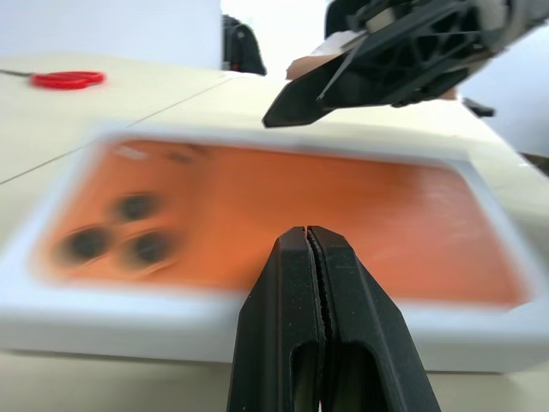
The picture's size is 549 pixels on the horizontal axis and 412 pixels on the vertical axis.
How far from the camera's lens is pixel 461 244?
4.67 inches

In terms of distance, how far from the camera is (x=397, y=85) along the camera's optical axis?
136 millimetres

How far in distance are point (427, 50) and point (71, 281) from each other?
14.7 centimetres

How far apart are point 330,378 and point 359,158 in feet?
0.335

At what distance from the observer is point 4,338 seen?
0.352ft

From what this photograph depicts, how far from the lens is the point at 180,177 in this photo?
0.129 meters

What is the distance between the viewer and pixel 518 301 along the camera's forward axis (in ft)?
0.357

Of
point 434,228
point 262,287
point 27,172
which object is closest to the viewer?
point 262,287

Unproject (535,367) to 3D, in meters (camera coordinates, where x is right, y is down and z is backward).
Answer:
(0.093, 0.058, -0.120)

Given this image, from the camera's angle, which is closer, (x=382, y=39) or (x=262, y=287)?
(x=262, y=287)

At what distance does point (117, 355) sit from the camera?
4.45 inches

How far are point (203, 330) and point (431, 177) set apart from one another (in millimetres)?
112

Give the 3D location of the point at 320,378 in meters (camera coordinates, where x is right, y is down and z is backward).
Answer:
(0.008, 0.031, -0.060)

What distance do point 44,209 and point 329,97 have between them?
0.122 meters

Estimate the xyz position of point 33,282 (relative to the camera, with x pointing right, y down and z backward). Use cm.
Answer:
(-7.8, 2.4, -10.7)

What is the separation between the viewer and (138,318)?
9.1 centimetres

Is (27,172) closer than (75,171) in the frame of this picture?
No

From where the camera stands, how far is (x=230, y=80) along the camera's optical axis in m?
0.580

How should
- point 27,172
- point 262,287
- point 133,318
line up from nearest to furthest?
point 262,287 < point 133,318 < point 27,172

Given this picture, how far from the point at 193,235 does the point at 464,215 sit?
103 mm

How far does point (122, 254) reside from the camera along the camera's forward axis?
0.099 m

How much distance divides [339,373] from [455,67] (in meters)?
0.133

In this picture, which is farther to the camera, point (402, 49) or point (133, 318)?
point (402, 49)
